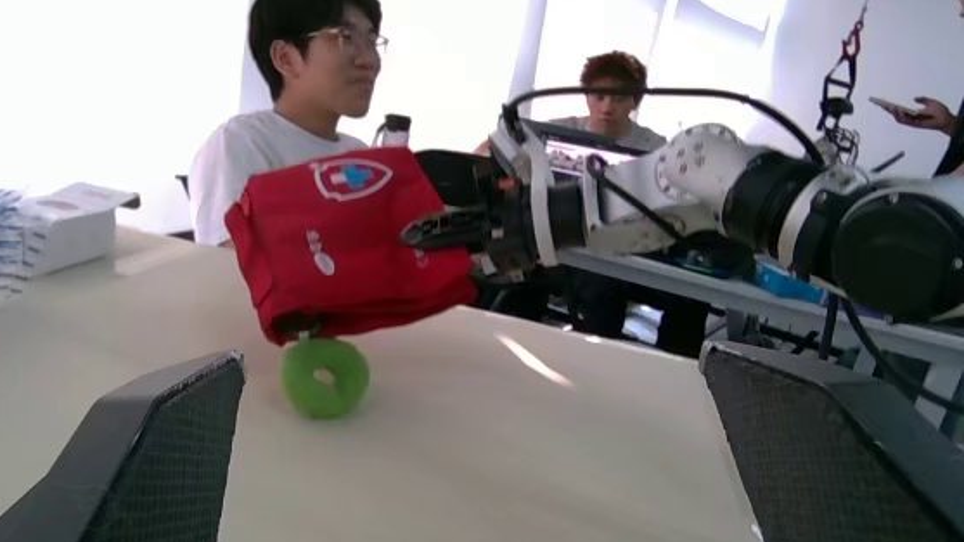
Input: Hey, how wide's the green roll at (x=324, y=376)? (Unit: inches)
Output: ~2.3 inches
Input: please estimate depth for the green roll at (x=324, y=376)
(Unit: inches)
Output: ~17.8 inches
